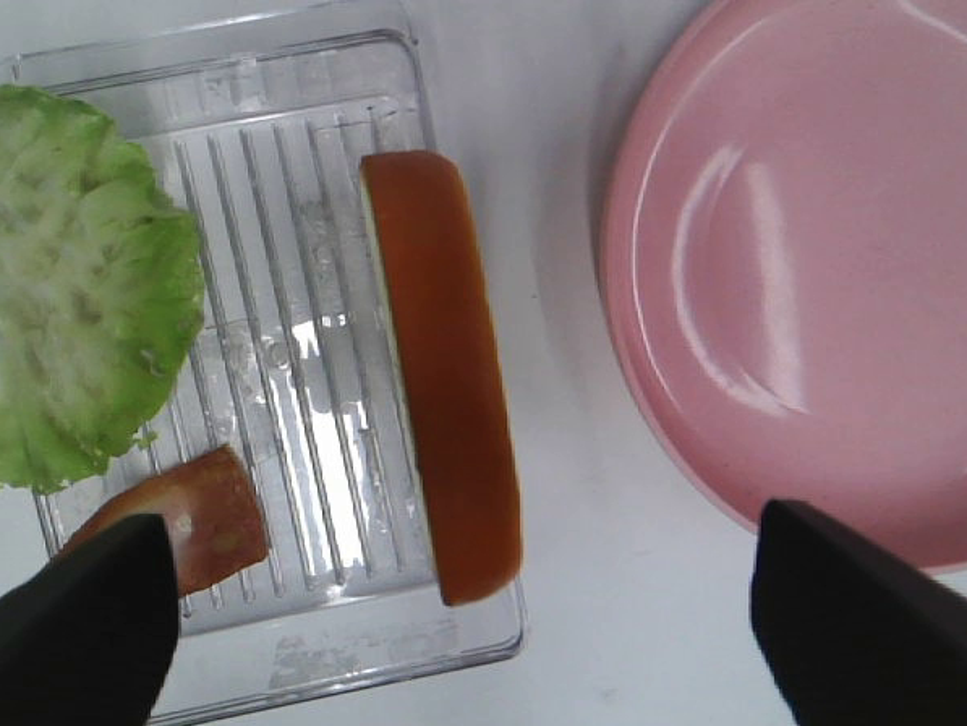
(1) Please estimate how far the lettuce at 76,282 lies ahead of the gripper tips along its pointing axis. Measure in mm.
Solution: 137 millimetres.
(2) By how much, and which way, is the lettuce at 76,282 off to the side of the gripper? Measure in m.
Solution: Left by 0.115 metres.
